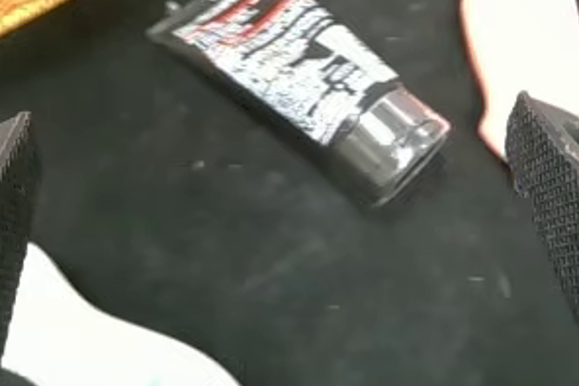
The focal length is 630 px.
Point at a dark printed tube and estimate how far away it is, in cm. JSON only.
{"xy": [255, 32], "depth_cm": 28.0}
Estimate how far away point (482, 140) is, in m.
0.299
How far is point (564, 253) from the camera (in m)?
0.102
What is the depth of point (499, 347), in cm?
26.7
